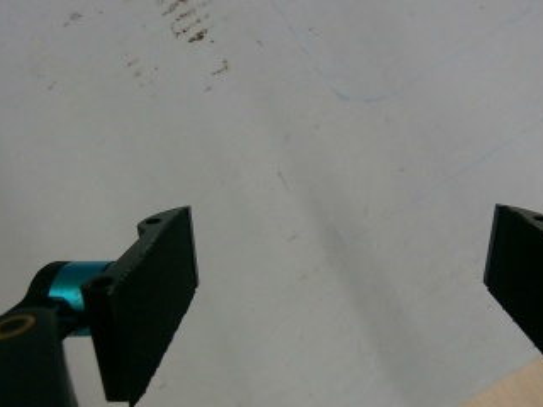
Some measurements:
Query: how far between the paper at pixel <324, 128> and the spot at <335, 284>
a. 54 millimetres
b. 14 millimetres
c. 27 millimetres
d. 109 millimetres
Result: d.
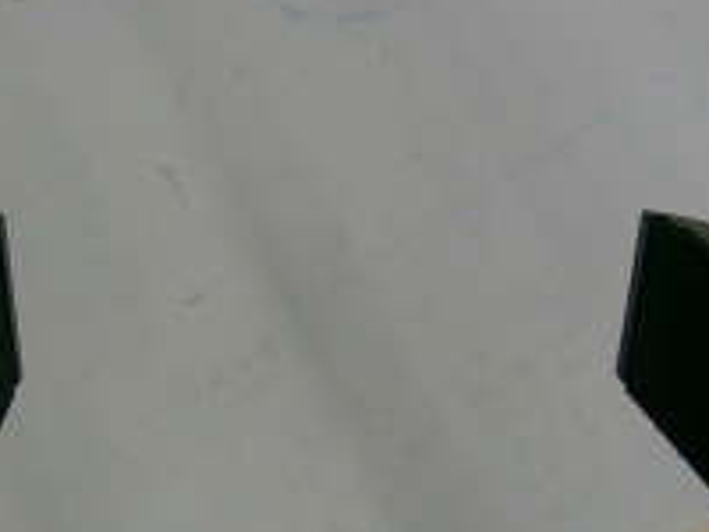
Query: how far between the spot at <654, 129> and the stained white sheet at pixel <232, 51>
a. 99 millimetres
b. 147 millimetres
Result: b.
